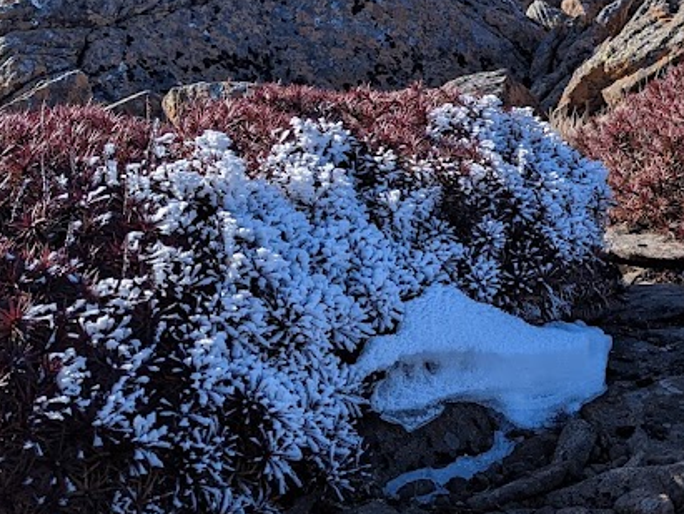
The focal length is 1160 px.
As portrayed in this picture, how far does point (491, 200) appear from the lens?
5.81m

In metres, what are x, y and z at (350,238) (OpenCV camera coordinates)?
(0.04, -0.09, 5.12)

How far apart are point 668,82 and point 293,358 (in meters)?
4.51

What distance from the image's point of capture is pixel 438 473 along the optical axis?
4.94 m

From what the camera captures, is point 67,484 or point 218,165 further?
point 218,165

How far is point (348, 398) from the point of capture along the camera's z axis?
15.5 feet

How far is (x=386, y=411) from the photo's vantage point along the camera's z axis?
5.05 m

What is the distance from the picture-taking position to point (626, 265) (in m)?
7.26

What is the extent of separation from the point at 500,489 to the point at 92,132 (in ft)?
7.72

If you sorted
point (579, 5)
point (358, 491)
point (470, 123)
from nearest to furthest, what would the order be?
point (358, 491) → point (470, 123) → point (579, 5)

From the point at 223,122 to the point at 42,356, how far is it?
73.0 inches

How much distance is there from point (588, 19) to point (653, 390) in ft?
23.8

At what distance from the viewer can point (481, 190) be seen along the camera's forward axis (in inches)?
228

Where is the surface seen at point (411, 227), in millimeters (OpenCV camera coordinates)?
(331, -144, 5471)

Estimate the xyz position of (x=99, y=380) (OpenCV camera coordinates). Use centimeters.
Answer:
(-82, 41, 412)

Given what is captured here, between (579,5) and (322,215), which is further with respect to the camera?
(579,5)

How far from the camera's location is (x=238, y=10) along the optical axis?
10522mm

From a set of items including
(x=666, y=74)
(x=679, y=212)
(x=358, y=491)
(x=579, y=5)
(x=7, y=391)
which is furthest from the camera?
(x=579, y=5)

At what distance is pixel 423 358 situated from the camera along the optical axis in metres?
5.17

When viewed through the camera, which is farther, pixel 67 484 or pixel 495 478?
pixel 495 478

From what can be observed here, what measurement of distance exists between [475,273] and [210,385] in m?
1.73

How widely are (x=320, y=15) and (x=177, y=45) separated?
1.39 metres

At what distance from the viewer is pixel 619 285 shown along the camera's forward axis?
683 cm
